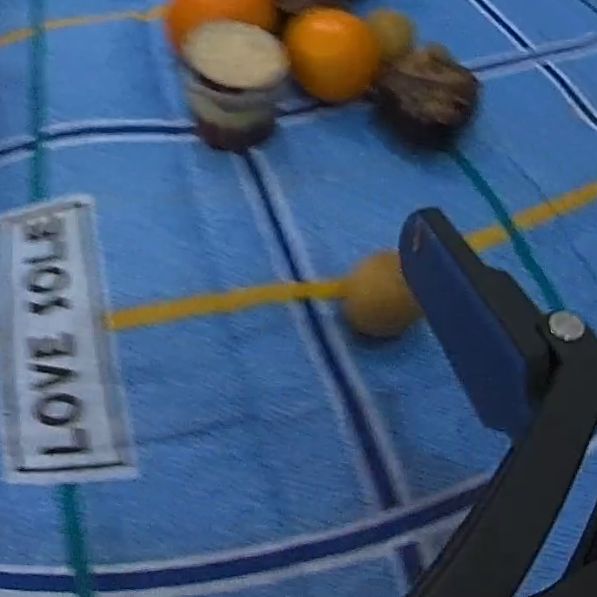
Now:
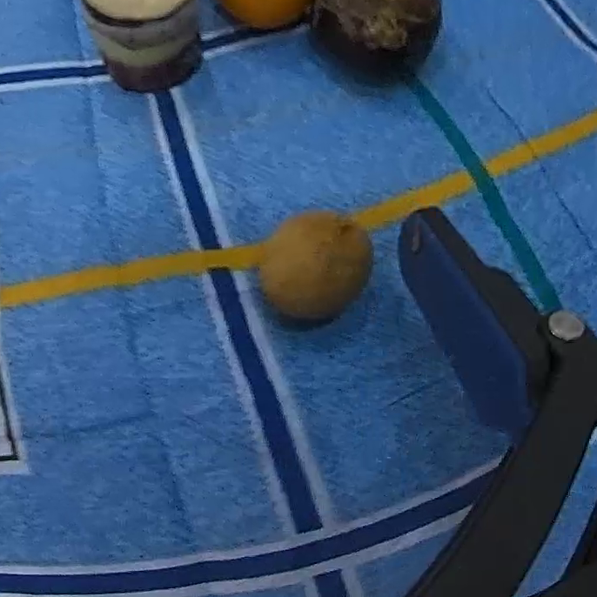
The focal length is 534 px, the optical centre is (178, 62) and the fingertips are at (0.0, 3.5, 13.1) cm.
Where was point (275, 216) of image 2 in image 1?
[350, 257]
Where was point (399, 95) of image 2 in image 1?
[442, 162]
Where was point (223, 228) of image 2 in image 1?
[308, 265]
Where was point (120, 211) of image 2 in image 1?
[218, 249]
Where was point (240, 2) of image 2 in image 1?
[317, 79]
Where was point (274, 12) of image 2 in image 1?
[343, 89]
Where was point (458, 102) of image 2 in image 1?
[490, 168]
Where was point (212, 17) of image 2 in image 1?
[286, 90]
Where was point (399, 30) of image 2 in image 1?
[449, 109]
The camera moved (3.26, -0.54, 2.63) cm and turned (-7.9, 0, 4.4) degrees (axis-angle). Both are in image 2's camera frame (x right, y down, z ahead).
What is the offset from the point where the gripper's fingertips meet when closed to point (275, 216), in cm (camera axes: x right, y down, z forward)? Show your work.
Match in image 1: (350, 257)
Lens distortion: too large to triangulate
Depth by eye ≈ 13.7 cm
Right of the camera ≈ 2.6 cm
Down from the camera ≈ 4.1 cm
Offset = (right, down, depth) − fingertips = (2.6, 4.1, 13.7) − (0.0, 3.5, 13.1) = (2.6, 0.6, 0.6) cm
Between the fingers? maybe
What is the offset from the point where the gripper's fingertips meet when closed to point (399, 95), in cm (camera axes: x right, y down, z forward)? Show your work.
Match in image 1: (442, 162)
Lens distortion: too large to triangulate
Depth by eye ≈ 15.8 cm
Right of the camera ≈ 6.9 cm
Down from the camera ≈ 1.0 cm
Offset = (right, down, depth) − fingertips = (6.9, 1.0, 15.8) − (0.0, 3.5, 13.1) = (6.9, -2.5, 2.7) cm
Between the fingers? no
